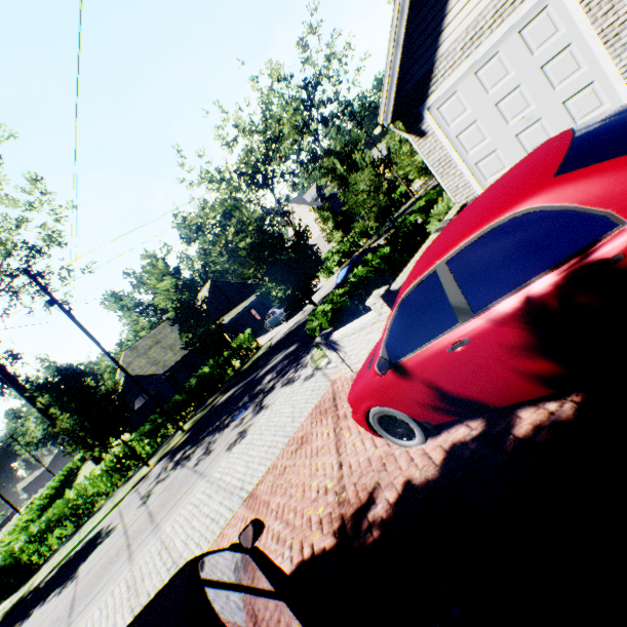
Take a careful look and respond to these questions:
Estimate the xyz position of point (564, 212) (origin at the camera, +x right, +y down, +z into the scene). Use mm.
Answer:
(1519, -608, 1980)

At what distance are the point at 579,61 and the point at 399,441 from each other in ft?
28.9

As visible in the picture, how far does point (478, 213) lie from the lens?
2.56 m

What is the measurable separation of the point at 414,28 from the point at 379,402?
940 centimetres

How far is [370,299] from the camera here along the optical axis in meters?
6.82

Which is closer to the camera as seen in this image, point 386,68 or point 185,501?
point 386,68

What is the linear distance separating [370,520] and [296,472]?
10.5ft

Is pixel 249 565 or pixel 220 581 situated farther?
pixel 249 565

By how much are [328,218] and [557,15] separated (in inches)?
954

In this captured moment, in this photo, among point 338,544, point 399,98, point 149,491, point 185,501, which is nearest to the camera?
point 338,544

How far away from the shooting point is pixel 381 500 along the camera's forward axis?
12.1 ft

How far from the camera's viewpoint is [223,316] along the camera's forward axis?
1368 inches

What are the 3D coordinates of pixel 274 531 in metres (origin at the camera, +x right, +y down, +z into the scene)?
(-0.62, 3.45, 5.25)

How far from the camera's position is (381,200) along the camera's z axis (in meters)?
17.8

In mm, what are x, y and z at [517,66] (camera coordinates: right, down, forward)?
(4714, -5712, 7527)

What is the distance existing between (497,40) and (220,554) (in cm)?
1067

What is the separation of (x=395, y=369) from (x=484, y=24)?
8.72 m

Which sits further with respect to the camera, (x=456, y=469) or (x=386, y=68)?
(x=386, y=68)

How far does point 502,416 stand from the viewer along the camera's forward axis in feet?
10.3

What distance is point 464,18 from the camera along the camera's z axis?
24.6 ft

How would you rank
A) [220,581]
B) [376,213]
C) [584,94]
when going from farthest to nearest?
[376,213] → [584,94] → [220,581]

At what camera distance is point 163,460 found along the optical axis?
17.3m

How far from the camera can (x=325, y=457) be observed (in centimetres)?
593
